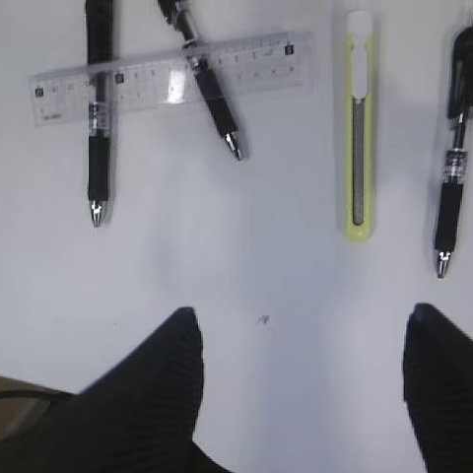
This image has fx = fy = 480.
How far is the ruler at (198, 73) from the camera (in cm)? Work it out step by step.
Actual span ≈ 17.2 cm
Opposite edges: (32, 97), (312, 58)
Span in pixels = √((312 - 32)² + (97 - 58)²) = 283 px
Distance from the camera = focal length × actual span / span in pixels = 480 × 17.2 / 283 = 29.2 cm
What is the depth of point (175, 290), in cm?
29.8
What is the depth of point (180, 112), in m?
0.292
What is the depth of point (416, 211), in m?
0.281
